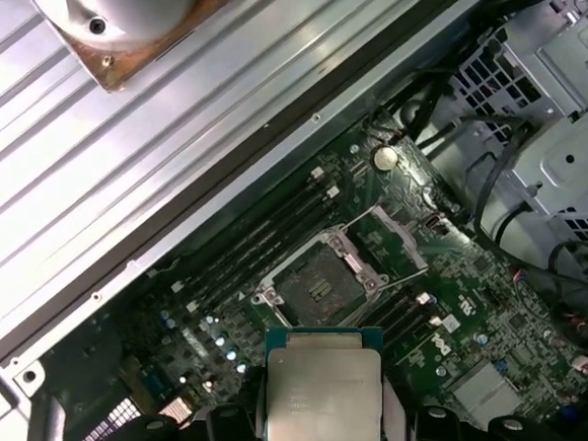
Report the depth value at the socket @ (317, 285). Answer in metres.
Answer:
0.341
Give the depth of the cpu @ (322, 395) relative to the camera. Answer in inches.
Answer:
5.8
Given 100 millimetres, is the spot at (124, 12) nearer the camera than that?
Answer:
no
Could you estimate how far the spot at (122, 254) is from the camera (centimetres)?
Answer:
19.4
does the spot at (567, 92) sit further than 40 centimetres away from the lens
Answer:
no
